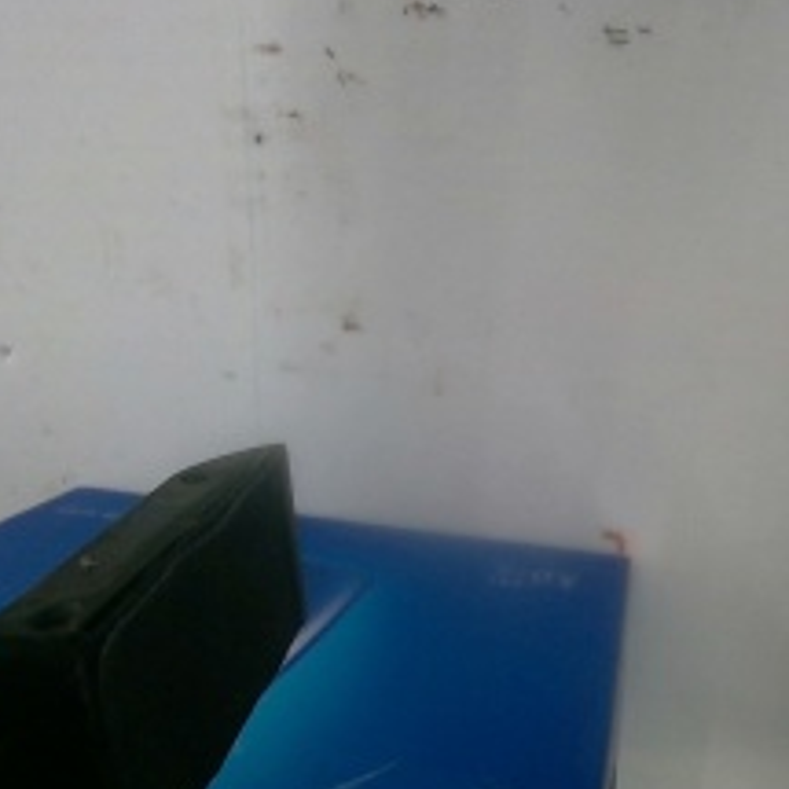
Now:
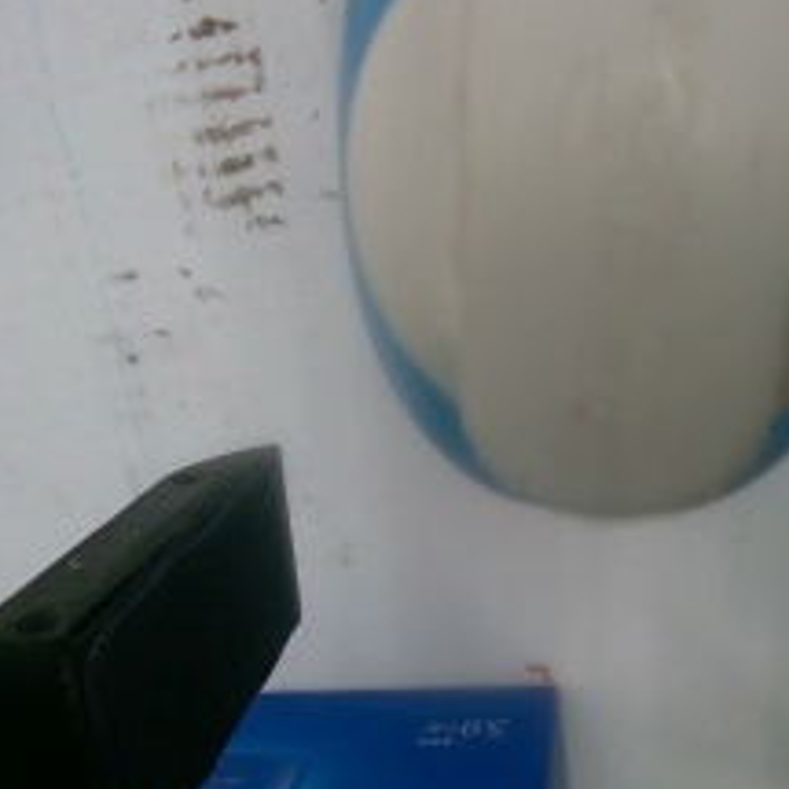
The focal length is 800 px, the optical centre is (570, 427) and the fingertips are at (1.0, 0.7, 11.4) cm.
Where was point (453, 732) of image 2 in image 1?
[523, 576]
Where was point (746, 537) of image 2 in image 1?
out of view
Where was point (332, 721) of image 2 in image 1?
[399, 546]
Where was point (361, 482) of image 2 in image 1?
[468, 307]
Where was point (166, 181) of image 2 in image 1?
out of view
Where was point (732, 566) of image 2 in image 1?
out of view
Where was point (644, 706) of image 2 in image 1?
[715, 598]
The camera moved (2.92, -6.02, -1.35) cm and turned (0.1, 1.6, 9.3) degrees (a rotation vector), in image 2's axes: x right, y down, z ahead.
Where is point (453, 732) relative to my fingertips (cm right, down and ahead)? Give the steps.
Match in image 1: (523, 576)
Lens distortion: small
Without the rotation = (523, 576) rotated by (-0.1, -1.6, -9.3) degrees = (526, 585)
Parallax in y = 585 - 732 = -147 px
Pixels from centre = 585 - 427 = 158 px
Depth = (focal length × move down - pixels from centre × move ahead) / parallax = (800 × (-6.02) - 158 × (-1.35)) / (-147) = (-4816 - (-213.3)) / (-147) = -4602.7 / (-147) = 31.3 cm
Right of the camera = (x - centre x) × depth / focal length = (453 - 570) × 31.3 / 800 = -4.6 cm
Down from the camera = (y - centre y) × depth / focal length = (732 - 427) × 31.3 / 800 = 11.9 cm
Offset = (right, down, depth) - fingertips = (-4.6, 11.9, 31.3) - (1.0, 0.7, 11.4) = (-5.6, 11.2, 19.9) cm
Between the fingers? no
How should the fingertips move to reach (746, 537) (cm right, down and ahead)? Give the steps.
Match in image 1: out of view, so can't triangulate
Estimated depth ≈ 31.9 cm
Right of the camera = (x - centre x) × depth / focal length = (746 - 570) × 31.9 / 800 = 7.0 cm
Down from the camera = (y - centre y) × depth / focal length = (537 - 427) × 31.9 / 800 = 4.4 cm
Offset = (right, down, depth) - fingertips = (7.0, 4.4, 31.9) - (1.0, 0.7, 11.4) = (6.0, 3.7, 20.5) cm
Between the fingers? no
